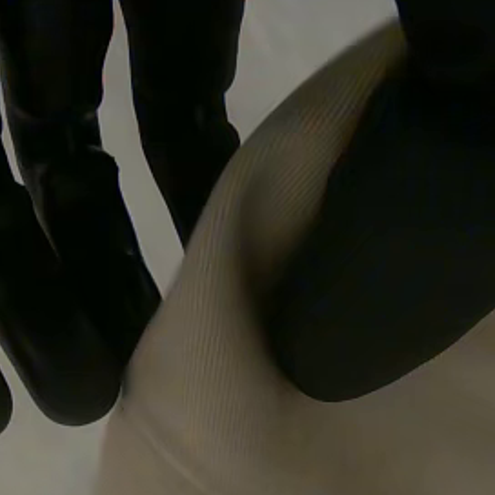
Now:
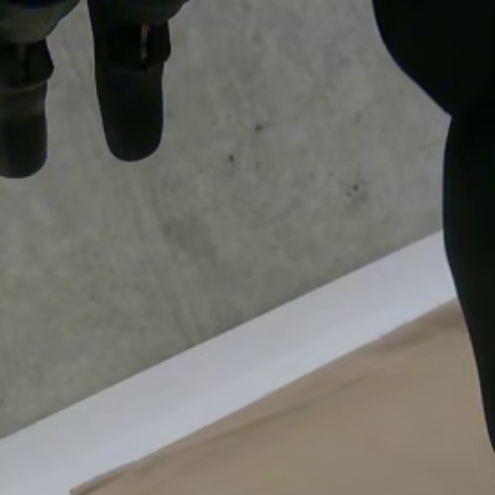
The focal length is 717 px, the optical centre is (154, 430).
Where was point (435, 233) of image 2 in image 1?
out of view
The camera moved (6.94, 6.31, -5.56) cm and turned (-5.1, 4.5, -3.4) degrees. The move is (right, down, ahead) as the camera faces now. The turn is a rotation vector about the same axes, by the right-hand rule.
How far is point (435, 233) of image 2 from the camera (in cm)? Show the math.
Same point in image 1: out of view, so can't triangulate
Estimated depth ≈ 74.5 cm
